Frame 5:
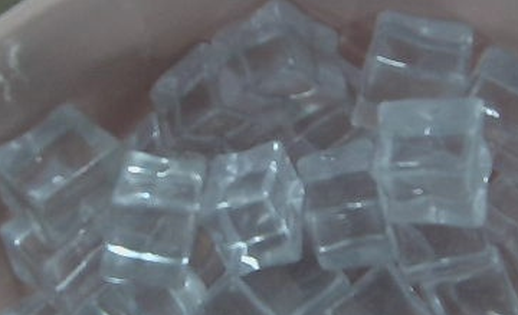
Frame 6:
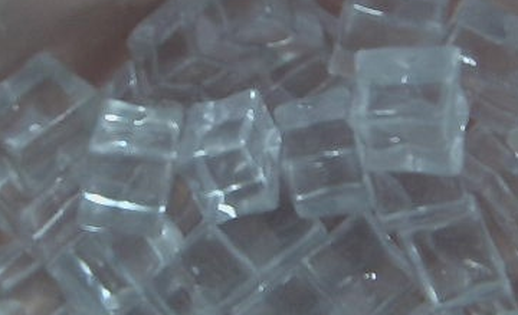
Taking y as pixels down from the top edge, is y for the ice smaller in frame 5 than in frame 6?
no
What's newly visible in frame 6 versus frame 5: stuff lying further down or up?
down
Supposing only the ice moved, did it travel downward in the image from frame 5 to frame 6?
no
